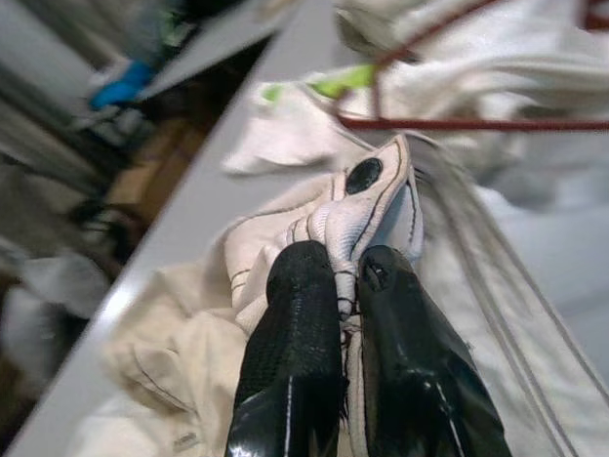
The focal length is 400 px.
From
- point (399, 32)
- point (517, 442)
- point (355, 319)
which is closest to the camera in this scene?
point (355, 319)

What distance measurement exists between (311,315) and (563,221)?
271mm

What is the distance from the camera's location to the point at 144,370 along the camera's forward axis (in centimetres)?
26.6

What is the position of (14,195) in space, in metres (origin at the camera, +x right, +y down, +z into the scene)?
(-0.775, -0.087, 1.057)

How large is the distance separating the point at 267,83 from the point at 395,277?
64.0cm

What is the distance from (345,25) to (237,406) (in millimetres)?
555

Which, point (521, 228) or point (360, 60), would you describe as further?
point (360, 60)

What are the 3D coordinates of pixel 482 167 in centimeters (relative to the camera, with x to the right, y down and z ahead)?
(14.4, -4.9, 31.7)

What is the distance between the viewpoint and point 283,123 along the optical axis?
58.0 cm

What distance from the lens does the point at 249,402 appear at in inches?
2.36

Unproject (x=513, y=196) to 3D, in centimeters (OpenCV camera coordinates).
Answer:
(16.2, -2.4, 30.4)

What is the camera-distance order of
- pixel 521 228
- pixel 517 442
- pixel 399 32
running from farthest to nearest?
1. pixel 399 32
2. pixel 521 228
3. pixel 517 442

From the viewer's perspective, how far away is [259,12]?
0.964 meters

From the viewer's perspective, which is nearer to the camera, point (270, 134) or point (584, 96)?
point (584, 96)

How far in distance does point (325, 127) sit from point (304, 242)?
421 mm

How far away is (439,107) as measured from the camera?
0.334 meters

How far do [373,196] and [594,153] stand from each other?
0.878ft

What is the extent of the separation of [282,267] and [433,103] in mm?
306

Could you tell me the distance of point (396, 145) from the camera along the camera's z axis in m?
0.125

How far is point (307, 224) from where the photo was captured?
0.358ft

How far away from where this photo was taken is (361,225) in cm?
9.8

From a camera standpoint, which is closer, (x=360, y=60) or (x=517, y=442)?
(x=517, y=442)

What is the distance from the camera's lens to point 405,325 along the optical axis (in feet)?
0.216
